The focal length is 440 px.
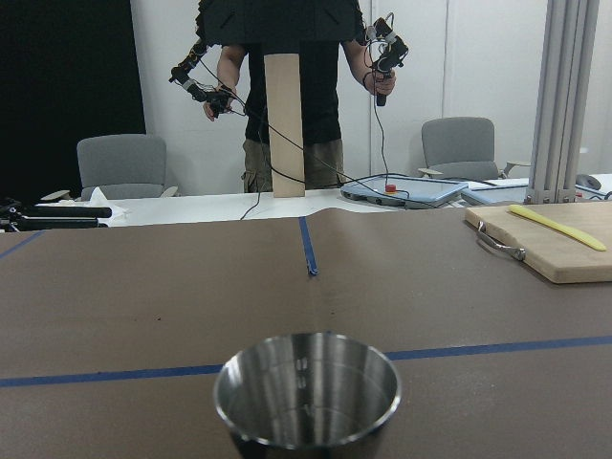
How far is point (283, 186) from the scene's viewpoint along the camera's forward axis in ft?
4.258

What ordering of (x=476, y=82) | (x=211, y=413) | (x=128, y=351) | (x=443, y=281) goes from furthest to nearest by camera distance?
(x=476, y=82)
(x=443, y=281)
(x=128, y=351)
(x=211, y=413)

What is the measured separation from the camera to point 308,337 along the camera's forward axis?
15.0 cm

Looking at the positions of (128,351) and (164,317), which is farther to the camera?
(164,317)

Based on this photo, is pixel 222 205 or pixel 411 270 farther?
pixel 222 205

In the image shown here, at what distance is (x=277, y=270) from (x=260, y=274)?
0.89 inches

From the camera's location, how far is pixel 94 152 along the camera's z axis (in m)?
2.185

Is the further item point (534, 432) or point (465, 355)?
point (465, 355)

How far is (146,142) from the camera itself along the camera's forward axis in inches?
86.51

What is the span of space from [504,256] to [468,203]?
0.672 meters

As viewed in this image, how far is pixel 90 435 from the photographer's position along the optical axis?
10.34 inches

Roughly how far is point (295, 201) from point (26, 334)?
92.2 cm

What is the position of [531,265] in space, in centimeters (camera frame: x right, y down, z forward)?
(23.7, 3.5, 46.9)

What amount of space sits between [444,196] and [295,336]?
1.037 meters

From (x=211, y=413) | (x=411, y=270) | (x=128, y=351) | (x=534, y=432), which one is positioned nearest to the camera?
(x=534, y=432)

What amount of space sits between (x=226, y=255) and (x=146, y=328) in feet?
0.587

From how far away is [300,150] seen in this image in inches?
50.08

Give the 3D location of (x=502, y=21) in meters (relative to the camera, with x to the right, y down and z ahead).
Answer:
(1.085, -1.167, 2.456)

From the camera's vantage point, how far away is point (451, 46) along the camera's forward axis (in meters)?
2.464

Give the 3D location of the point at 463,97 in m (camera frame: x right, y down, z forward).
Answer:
(0.900, -0.776, 2.554)

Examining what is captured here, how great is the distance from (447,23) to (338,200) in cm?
172.5

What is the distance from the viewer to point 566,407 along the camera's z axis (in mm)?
268

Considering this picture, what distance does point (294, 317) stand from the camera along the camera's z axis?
0.390 meters
